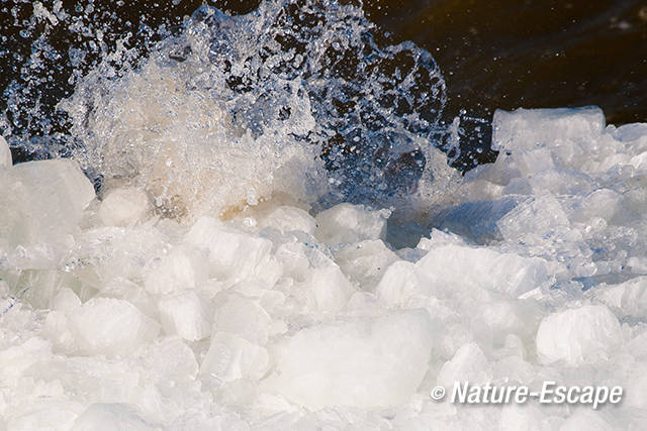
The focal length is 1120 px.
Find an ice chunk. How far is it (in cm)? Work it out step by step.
Position in the image: (354, 360)
Endpoints: (267, 381), (431, 346)
Size in the image = sqrt((431 - 267)**2 + (381 - 346)**2) = 168 px
Real size ~ 30.0 cm
Distance = focal length * real size / size in the image = 1120 * 30.0 / 168 = 200.0 cm
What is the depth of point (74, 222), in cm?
248.8
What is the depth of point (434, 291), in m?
2.264
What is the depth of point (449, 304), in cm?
221.4
